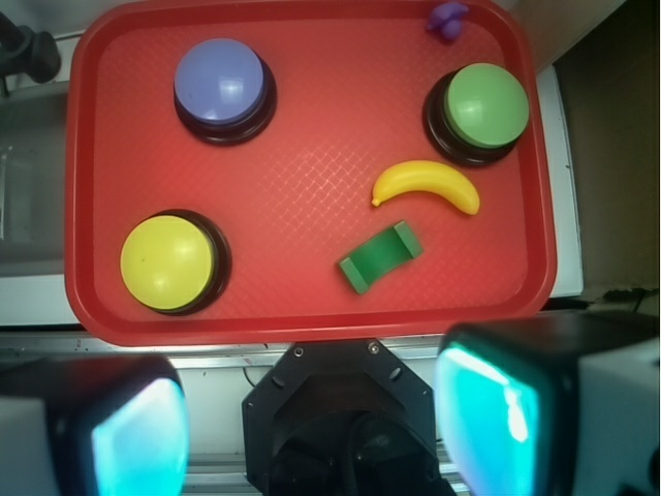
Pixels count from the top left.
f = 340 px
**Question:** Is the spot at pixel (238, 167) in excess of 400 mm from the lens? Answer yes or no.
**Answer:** no

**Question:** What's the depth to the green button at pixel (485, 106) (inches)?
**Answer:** 10.2 in

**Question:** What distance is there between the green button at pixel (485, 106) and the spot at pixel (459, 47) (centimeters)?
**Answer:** 8.9 cm

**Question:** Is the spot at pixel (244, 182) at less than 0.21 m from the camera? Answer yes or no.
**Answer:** no

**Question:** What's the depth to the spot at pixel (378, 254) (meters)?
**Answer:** 0.268 m

